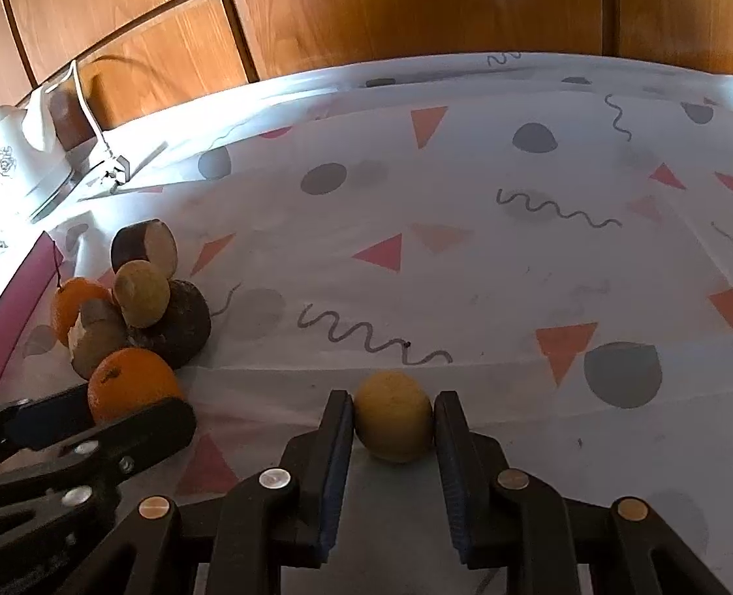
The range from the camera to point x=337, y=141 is 25.9cm.
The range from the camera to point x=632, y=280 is 14.7cm.
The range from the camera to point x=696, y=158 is 19.7cm.
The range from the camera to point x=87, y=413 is 13.5cm.
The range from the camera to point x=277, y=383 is 15.0cm.
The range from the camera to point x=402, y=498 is 11.0cm.
